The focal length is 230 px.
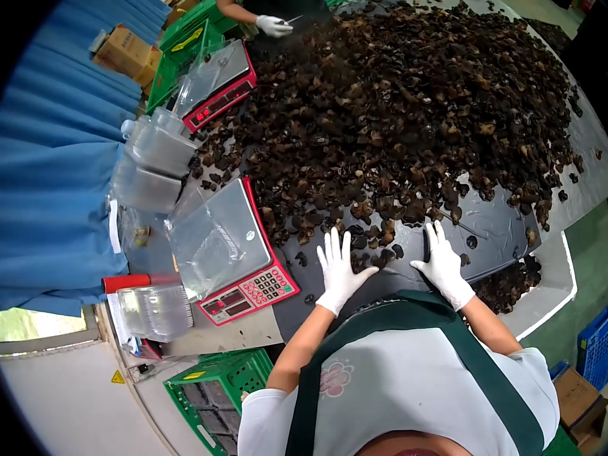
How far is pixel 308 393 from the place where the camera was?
0.740 ft

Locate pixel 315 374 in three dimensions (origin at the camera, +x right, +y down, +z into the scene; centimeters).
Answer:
(0.9, 18.0, 24.7)

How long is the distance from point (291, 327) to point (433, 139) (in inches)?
22.59

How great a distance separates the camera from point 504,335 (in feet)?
0.91

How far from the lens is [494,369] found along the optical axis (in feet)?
0.49

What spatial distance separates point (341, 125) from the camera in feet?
1.66

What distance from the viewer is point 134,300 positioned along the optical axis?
1.928 feet

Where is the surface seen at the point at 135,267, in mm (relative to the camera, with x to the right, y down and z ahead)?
(-795, 175, 871)

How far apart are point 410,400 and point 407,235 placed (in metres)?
0.39

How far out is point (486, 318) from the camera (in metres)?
0.31

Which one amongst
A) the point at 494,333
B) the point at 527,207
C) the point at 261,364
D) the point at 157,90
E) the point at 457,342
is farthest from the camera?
the point at 157,90

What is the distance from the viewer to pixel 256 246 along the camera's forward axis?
0.50 meters

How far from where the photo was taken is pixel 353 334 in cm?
27.9

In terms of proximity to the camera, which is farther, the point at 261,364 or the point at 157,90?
the point at 157,90

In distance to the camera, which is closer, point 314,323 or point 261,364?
point 314,323

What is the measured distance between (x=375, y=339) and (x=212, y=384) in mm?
630

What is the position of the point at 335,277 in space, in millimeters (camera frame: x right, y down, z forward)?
(70, 111, 508)

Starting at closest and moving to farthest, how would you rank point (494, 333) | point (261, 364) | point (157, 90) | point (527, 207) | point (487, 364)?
point (487, 364), point (494, 333), point (527, 207), point (261, 364), point (157, 90)

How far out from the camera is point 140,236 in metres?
0.75

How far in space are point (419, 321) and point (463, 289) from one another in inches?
7.20

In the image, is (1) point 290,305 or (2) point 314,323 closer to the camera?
(2) point 314,323

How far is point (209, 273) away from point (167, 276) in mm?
486

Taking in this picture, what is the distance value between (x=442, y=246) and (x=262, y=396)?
16.92 inches
